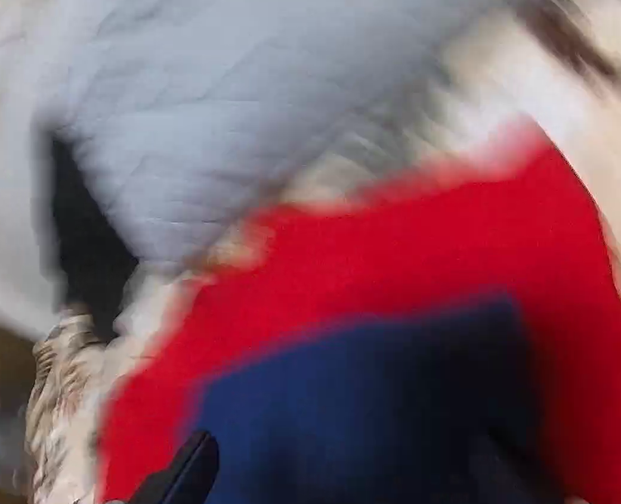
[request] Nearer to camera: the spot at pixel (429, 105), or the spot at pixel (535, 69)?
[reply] The spot at pixel (535, 69) is the nearer one.
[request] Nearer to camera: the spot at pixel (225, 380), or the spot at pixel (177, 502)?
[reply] The spot at pixel (177, 502) is the nearer one.
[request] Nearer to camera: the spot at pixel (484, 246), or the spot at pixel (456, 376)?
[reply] The spot at pixel (456, 376) is the nearer one.
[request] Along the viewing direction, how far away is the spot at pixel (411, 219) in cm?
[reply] Around 16.7 cm.
